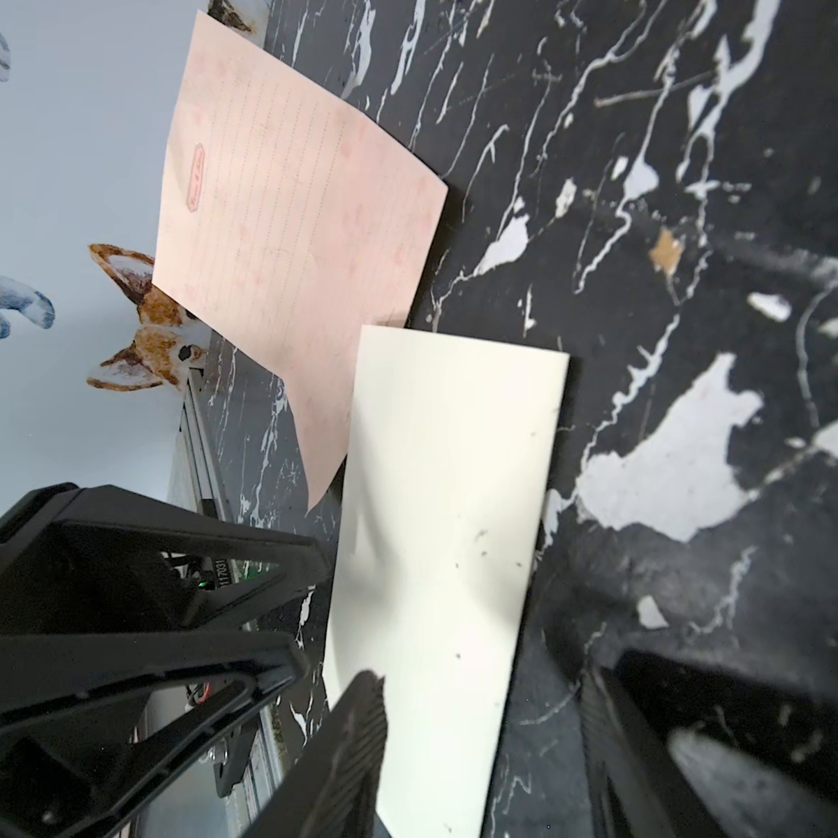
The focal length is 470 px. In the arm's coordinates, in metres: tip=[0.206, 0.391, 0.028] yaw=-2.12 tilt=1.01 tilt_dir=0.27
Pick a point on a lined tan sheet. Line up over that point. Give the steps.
Lined tan sheet: at (298, 199)
Going straight down, the gripper lands at: (547, 672)
Error right in the picture ≈ -0.137 m
Error up in the picture ≈ 0.167 m
Picture right, in the arm's axes = (cos(yaw), sin(yaw)) = (cos(-2.12), sin(-2.12)) = (-0.522, -0.853)
Picture up, in the arm's axes = (-sin(yaw), cos(yaw)) = (0.853, -0.522)
Move = error right × picture right + error up × picture up = -0.137 × (-0.522, -0.853) + 0.167 × (0.853, -0.522) = (0.214, 0.030) m
Target = tip + move = (0.206, 0.391) + (0.214, 0.030) = (0.420, 0.421) m
Distance to move = √(0.214² + 0.030²) = 0.216 m
Lined up before the move (within 0.02 m)? 0.216 ≥ 0.02, so no
